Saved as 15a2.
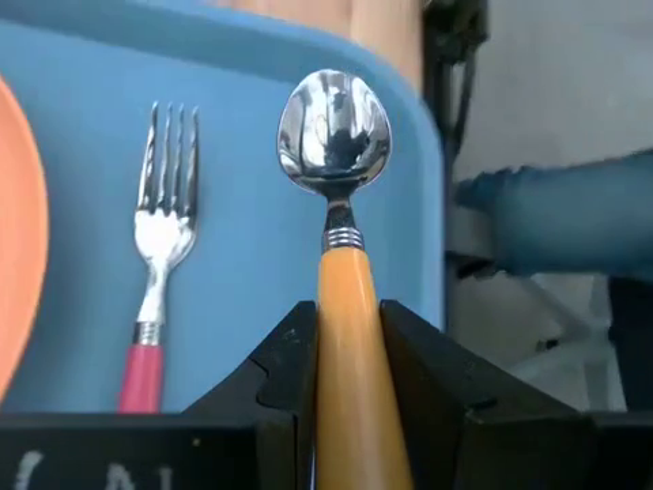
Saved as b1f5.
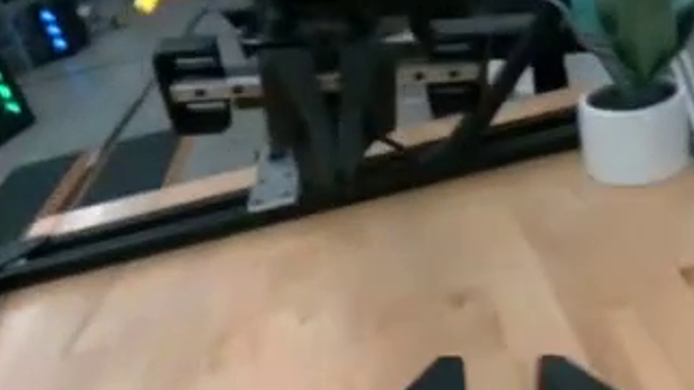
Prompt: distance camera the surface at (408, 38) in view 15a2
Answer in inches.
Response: Close to 10.9 inches.

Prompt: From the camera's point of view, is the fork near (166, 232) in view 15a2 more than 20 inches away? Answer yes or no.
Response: no

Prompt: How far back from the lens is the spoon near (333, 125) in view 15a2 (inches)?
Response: About 5.5 inches from the camera.

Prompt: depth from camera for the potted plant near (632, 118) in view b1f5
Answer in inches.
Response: Somewhere near 24.0 inches.

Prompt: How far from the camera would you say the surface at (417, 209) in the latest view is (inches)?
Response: Estimated at 27.9 inches.

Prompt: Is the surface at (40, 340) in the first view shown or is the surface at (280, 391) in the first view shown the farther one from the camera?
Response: The more distant is the surface at (40, 340) in the first view shown.

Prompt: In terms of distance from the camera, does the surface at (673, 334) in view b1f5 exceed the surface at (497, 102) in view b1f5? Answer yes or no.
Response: no

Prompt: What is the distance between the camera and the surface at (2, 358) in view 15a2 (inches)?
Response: About 6.1 inches.

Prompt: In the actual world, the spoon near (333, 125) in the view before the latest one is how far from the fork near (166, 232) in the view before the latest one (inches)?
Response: Just about 3.9 inches.

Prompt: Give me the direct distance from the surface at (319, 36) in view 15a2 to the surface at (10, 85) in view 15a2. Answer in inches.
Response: Around 5.9 inches, point to point.

